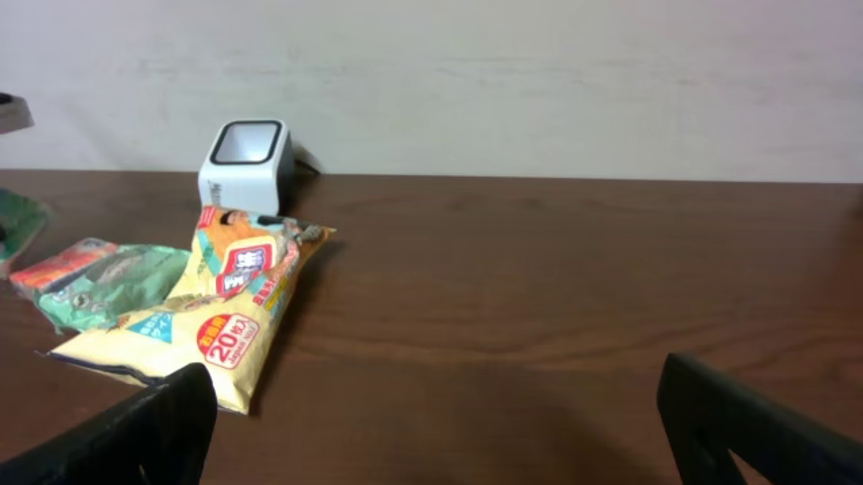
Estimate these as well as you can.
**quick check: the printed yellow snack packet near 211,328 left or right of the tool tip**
left

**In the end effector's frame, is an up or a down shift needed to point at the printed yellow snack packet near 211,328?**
down

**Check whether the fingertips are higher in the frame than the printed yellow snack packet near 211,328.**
no

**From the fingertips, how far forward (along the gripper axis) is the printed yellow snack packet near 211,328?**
0.166 m

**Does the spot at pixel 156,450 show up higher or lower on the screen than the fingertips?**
lower

